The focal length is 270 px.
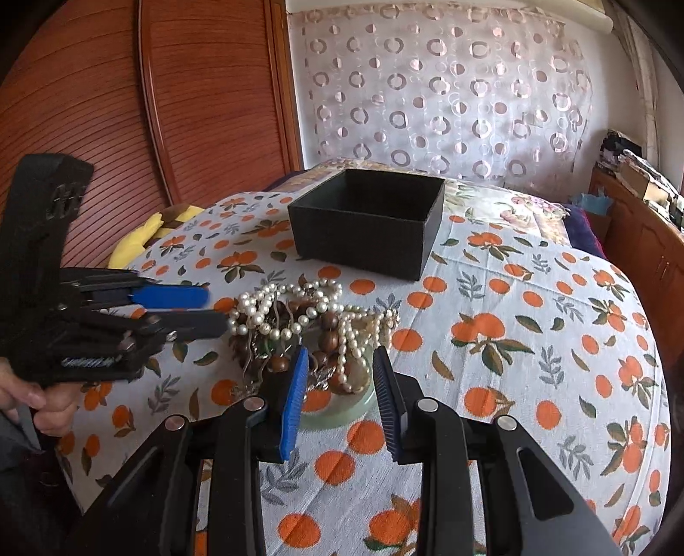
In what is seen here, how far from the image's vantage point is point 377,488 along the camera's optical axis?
0.102 meters

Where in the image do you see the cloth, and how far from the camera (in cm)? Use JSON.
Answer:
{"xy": [514, 343], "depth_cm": 16.1}

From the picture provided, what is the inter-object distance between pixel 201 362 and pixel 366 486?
0.145 metres

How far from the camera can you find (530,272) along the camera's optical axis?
0.220 metres

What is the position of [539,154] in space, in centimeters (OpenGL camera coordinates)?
(146.0, 93.8, -139.6)

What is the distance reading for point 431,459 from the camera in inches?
2.11

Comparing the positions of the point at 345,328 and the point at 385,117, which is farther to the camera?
the point at 385,117

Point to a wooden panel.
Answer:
(127, 106)

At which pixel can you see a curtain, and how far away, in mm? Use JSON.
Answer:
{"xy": [437, 98], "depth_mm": 1537}

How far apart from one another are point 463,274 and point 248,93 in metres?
1.233

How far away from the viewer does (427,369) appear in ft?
0.514

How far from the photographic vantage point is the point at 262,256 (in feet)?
0.920

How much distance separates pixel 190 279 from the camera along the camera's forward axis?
26.0 cm

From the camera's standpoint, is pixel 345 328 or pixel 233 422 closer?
pixel 233 422

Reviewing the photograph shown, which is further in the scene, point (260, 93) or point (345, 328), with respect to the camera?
point (260, 93)

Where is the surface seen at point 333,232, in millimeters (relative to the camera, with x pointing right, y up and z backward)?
(-7, 40, -231)

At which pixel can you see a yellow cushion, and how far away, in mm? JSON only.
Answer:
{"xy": [140, 240], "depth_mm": 476}

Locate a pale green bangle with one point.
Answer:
(338, 412)

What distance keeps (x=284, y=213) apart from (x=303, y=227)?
13.7cm

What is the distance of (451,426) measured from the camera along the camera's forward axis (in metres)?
0.064

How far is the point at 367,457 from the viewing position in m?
0.117

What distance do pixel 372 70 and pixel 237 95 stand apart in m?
1.270
